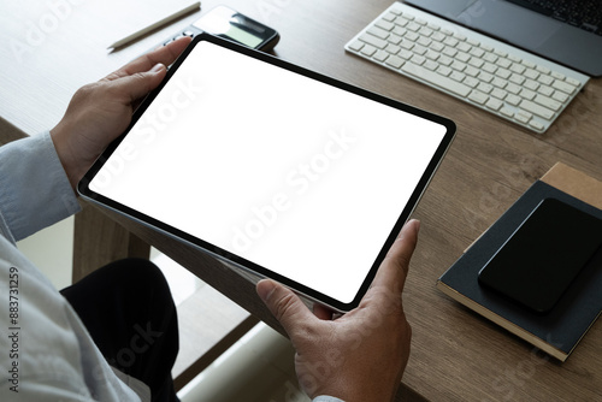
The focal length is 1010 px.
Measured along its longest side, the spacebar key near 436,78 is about 8.7 cm.
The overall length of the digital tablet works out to 31.9 cm.
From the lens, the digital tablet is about 103.7 cm away.
